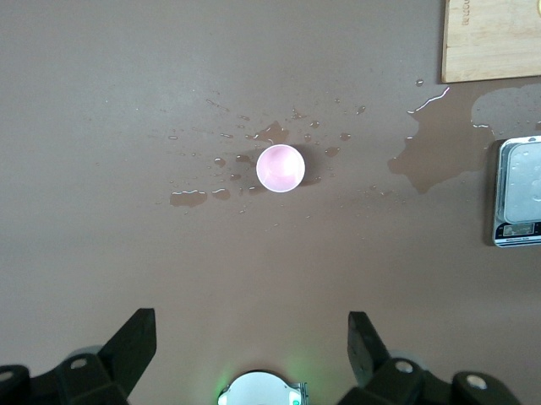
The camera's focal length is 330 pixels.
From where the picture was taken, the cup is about 55.6 centimetres away.
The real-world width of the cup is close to 8.0 centimetres.
